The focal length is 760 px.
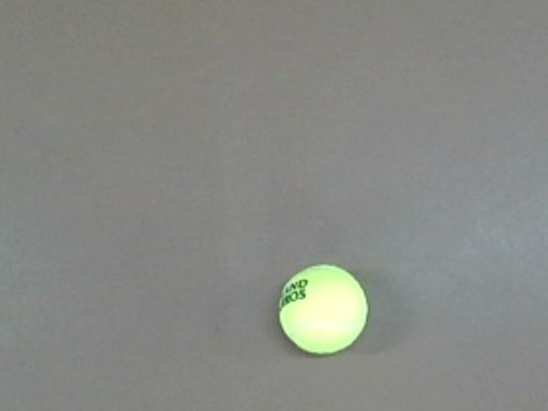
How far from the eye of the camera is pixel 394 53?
25.12 inches

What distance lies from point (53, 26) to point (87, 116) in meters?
0.082

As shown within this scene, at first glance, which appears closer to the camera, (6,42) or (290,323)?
(290,323)

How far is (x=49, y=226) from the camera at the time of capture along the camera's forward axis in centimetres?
66.5

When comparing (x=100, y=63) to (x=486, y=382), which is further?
(x=100, y=63)

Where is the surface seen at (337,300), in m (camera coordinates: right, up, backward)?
(0.047, -0.070, -0.556)

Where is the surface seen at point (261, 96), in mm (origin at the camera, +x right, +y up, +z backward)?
(-8, 88, -652)

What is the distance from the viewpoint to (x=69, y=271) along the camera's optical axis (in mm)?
657

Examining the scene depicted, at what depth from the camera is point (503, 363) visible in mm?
584

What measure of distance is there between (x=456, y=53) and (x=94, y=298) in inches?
14.19

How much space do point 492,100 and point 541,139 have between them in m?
0.051

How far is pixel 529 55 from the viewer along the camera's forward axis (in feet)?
2.030

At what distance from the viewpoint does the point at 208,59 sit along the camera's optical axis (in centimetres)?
66.4

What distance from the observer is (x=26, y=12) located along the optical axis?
69.7cm

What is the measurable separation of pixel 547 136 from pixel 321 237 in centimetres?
20.2

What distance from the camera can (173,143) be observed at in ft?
2.160

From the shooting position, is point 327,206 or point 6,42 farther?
point 6,42

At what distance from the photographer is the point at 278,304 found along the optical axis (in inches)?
24.55

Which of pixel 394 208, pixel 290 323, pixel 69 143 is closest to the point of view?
pixel 290 323

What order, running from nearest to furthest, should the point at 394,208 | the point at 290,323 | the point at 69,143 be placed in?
the point at 290,323 → the point at 394,208 → the point at 69,143

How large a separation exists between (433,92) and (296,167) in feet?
0.420

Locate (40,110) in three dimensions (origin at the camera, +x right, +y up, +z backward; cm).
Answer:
(-19.1, 7.6, -68.2)

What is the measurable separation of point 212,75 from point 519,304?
316mm
